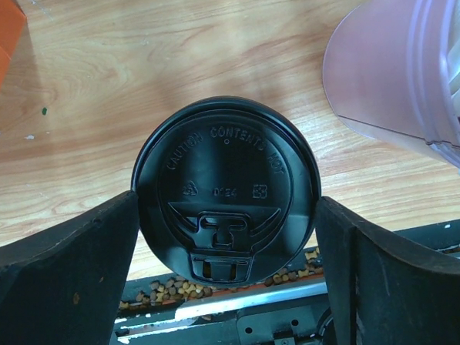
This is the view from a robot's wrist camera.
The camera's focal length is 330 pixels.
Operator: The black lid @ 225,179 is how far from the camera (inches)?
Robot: The depth is 5.4 inches.
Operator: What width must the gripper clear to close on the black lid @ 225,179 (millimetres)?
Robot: About 78 millimetres.
